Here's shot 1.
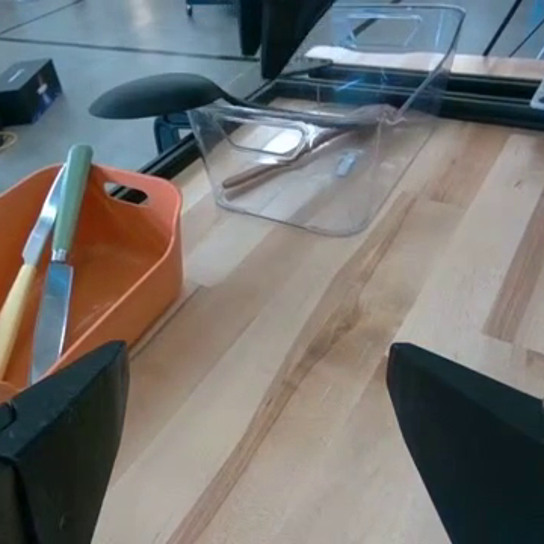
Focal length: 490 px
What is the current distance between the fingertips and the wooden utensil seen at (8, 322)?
269 millimeters
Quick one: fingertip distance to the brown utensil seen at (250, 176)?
318 millimeters
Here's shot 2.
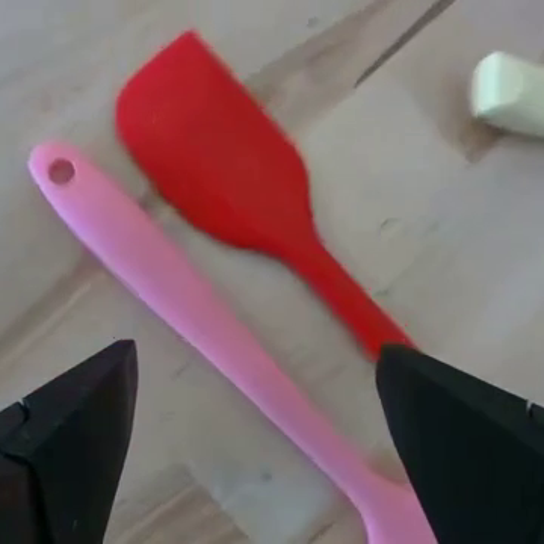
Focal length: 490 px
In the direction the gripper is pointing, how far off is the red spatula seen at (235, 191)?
42 millimeters
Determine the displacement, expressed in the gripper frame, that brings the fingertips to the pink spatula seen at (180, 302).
20 millimeters to the left, 1 millimeter up, 32 millimeters forward
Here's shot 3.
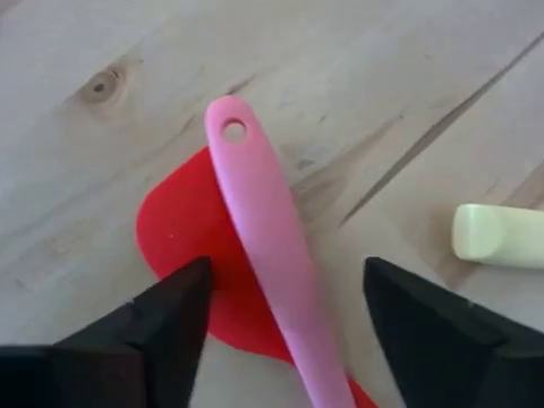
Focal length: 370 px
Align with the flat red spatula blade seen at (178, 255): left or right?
left
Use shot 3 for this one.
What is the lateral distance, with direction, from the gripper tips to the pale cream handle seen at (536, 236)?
77 millimeters to the right
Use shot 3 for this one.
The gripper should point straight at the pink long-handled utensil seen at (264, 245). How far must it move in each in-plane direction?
8 millimeters to the left, 16 millimeters up
